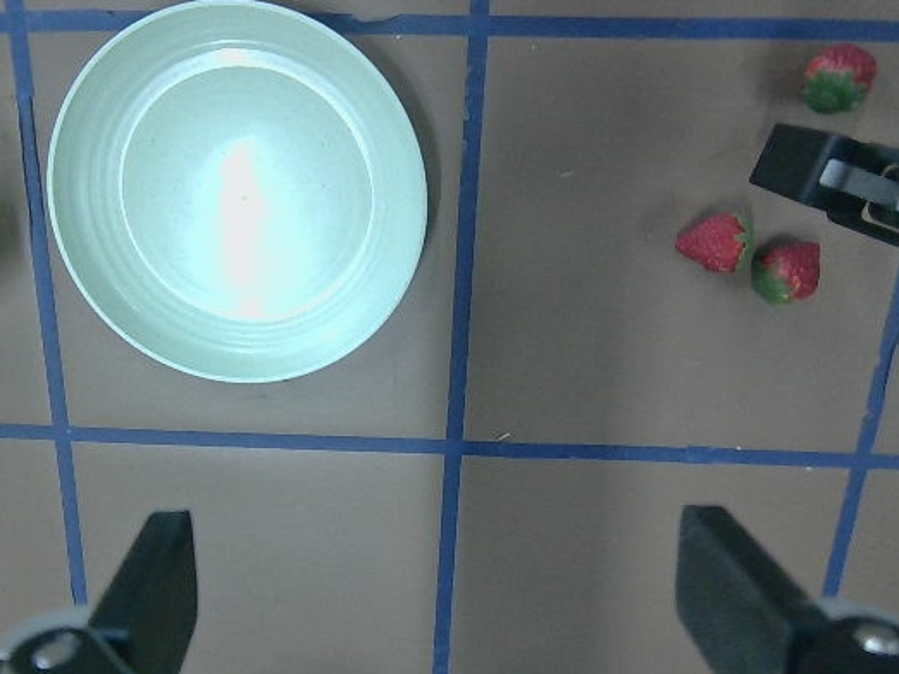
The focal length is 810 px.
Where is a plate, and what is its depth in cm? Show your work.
Position in the image: (235, 174)
Endpoints: (236, 0), (236, 381)
Span in the image = 381 - 0 = 381 px
Physical span ~ 19.5 cm
Depth = focal length * physical span / span in the image = 810 * 19.5 / 381 = 41.5 cm
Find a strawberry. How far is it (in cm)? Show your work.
Position in the image: (839, 73)
Endpoints: (810, 66), (866, 93)
Span in the image = sqrt((866 - 810)**2 + (93 - 66)**2) = 62 px
Physical span ~ 2.8 cm
Depth = focal length * physical span / span in the image = 810 * 2.8 / 62 = 36.6 cm
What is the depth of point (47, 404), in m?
0.483
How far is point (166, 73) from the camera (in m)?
0.408
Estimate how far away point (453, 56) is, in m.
0.409
